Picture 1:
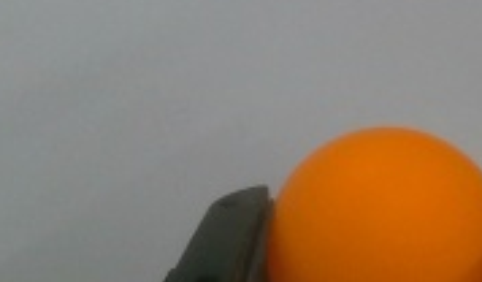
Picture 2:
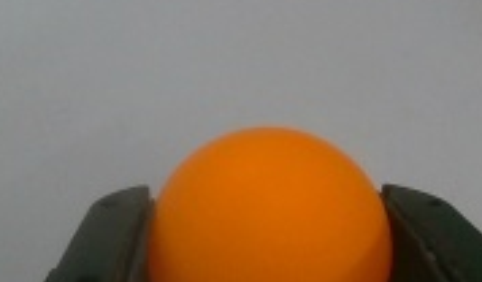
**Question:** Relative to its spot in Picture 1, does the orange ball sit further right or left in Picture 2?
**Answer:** left

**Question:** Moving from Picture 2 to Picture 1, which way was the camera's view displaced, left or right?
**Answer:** left

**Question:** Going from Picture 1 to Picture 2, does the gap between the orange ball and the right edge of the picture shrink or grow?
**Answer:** grow

